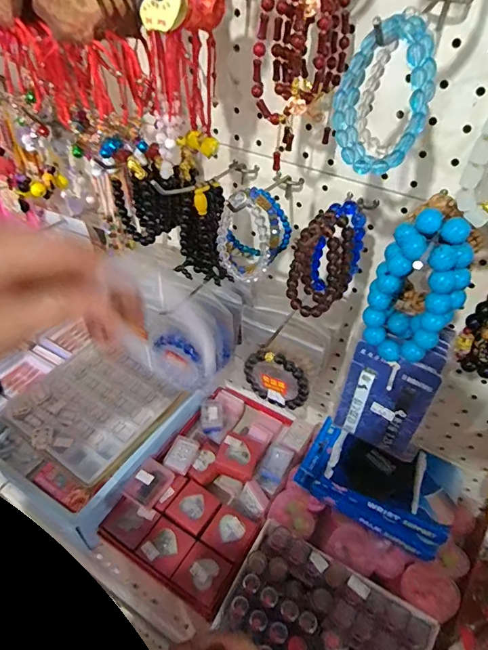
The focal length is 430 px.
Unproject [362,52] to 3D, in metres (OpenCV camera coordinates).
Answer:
(0.062, -0.142, 0.225)

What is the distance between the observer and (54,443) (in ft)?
1.791

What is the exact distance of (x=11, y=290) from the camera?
20.1cm

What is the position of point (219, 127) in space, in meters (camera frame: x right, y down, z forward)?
(-0.024, -0.194, 0.425)

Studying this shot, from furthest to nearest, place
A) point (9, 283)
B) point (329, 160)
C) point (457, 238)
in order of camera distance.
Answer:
point (329, 160)
point (457, 238)
point (9, 283)

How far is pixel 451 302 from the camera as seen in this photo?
298 mm

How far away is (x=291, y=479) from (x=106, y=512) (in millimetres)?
233

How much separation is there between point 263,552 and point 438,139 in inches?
17.09

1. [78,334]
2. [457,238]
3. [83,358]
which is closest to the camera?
[457,238]

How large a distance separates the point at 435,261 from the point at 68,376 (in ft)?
1.692

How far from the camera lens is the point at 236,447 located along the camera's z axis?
58.1 centimetres

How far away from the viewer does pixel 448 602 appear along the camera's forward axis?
17.79 inches

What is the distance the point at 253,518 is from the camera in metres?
0.550

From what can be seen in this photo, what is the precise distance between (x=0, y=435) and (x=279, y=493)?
1.253 feet

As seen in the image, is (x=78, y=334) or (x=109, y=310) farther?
(x=78, y=334)

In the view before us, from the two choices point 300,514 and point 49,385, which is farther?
point 49,385

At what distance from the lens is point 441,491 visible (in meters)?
0.493

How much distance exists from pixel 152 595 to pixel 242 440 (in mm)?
208

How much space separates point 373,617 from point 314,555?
0.077 meters

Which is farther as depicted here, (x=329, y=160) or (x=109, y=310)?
(x=329, y=160)

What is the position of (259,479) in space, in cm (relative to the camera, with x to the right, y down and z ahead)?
(2.1, 21.3, 59.9)

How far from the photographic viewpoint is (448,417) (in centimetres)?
48.5

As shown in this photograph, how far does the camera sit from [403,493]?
477 mm
